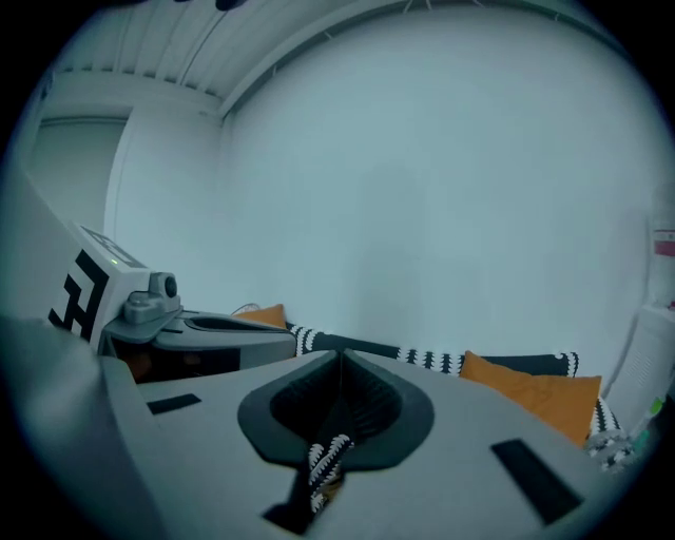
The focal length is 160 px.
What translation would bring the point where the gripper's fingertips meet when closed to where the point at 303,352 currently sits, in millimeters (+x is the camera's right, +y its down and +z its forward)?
(-199, 403, 734)

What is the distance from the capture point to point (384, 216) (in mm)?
619

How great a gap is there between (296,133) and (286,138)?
0.10 m

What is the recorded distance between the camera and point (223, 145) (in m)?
1.23

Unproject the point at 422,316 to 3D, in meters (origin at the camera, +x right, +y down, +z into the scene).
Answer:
(0.331, 0.179, 0.588)

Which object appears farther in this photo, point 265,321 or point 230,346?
point 265,321

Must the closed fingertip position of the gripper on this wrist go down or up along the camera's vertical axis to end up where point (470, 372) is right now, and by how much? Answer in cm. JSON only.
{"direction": "down", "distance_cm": 28.3}

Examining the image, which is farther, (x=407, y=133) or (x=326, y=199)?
(x=326, y=199)

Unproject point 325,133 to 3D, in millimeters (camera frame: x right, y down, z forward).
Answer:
(-75, -740, 694)

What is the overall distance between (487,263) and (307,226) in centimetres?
81.4

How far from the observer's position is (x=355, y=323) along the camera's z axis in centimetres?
74.4

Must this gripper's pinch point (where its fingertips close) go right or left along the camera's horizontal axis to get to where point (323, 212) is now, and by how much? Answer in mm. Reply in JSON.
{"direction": "left", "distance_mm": 73}

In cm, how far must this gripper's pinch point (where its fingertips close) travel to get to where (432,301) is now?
58.8

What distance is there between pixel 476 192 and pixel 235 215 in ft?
5.23

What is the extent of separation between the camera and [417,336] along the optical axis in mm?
605

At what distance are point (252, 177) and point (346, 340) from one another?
4.285ft

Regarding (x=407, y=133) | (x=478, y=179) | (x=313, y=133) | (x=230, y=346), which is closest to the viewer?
(x=230, y=346)

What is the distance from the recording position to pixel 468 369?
40.4cm

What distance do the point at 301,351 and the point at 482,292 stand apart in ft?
3.00

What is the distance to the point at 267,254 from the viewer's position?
1013mm

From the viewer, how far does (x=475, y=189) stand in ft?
1.42

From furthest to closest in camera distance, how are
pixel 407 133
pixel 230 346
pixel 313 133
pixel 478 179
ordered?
pixel 313 133 > pixel 407 133 > pixel 478 179 > pixel 230 346

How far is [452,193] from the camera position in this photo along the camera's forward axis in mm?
476

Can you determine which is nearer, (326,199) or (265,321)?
(326,199)

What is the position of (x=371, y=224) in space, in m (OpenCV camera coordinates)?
(0.135, -0.202, 0.650)

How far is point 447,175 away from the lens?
472 millimetres

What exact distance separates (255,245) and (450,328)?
4.079ft
